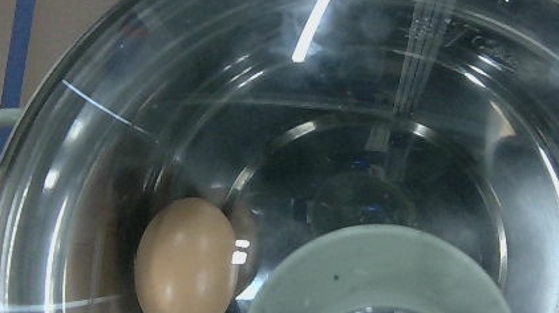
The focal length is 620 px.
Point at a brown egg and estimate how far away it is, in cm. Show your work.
Position in the image: (185, 269)
Edge pixels: (136, 268), (235, 268)
Apparent span = 235 − 136 = 99 px
Actual span ≈ 4.0 cm
Depth = focal length × actual span ÷ apparent span = 620 × 4.0 ÷ 99 = 25.1 cm
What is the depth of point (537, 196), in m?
0.27
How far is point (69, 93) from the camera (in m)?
0.20
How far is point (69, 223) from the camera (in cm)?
21.3
